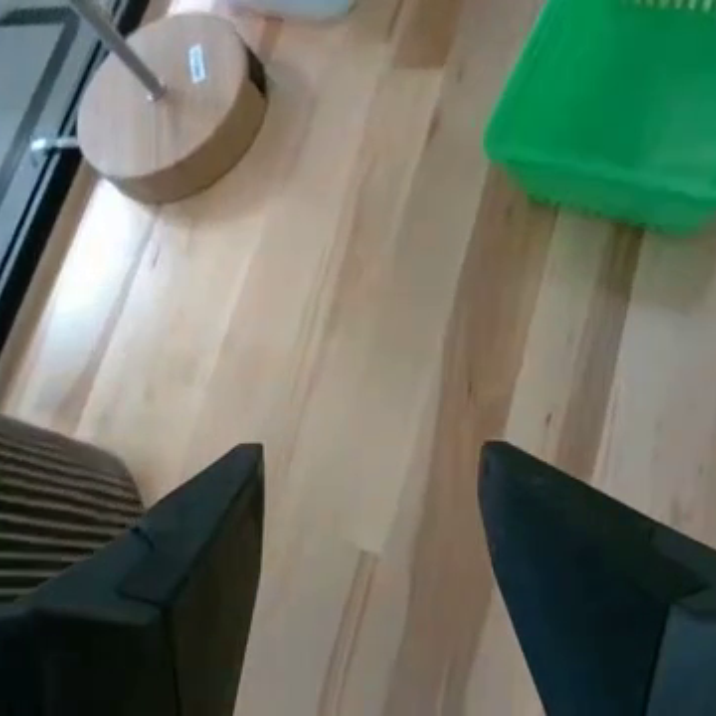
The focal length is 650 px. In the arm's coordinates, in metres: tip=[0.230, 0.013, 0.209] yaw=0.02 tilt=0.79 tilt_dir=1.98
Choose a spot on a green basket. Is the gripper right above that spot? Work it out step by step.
Green basket: pixel (649, 78)
Where the gripper would land: (516, 565)
Offset right in the picture ≈ 0.102 m
Offset up in the picture ≈ 0.256 m
Picture right, in the arm's axes = (cos(yaw), sin(yaw)) = (cos(0.02), sin(0.02)) = (1.000, 0.020)
Picture up, in the arm's axes = (-sin(yaw), cos(yaw)) = (-0.020, 1.000)
Move = offset right × picture right + offset up × picture up = 0.102 × (1.000, 0.020) + 0.256 × (-0.020, 1.000) = (0.097, 0.258) m
Goal = tip + move = (0.230, 0.013) + (0.097, 0.258) = (0.327, 0.271) m
Length of the move = √(0.097² + 0.258²) = 0.276 m
Lined up (within 0.02 m)? 0.276 ≥ 0.02, so no
